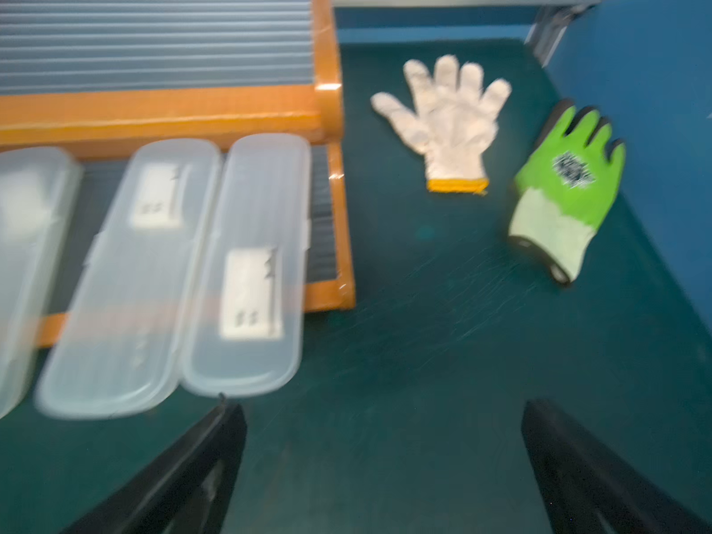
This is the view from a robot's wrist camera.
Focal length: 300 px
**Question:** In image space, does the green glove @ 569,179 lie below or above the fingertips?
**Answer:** above

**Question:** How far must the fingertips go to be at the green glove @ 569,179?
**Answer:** 0.336 metres

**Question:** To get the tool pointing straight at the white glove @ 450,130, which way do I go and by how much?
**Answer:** 0.083 metres right, 0.057 metres up

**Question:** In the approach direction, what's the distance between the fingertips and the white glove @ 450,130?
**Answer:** 0.332 metres

